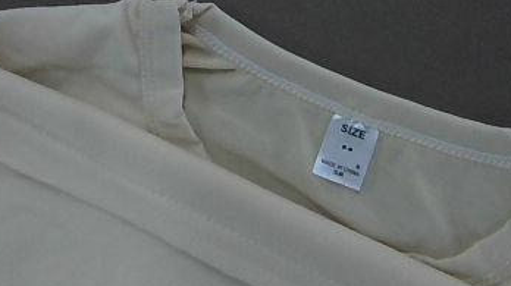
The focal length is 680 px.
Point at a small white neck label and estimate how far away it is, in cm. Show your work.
Position in the image: (350, 141)
Edges: (334, 182), (357, 122)
Size in pixels = √((357 - 334)² + (182 - 122)²) = 64 px
Actual size ≈ 2.7 cm
Depth = focal length · actual size / size in pixels = 680 · 2.7 / 64 = 28.7 cm
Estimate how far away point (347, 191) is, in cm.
28.0
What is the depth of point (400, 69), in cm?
27.7
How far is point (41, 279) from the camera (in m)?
0.295
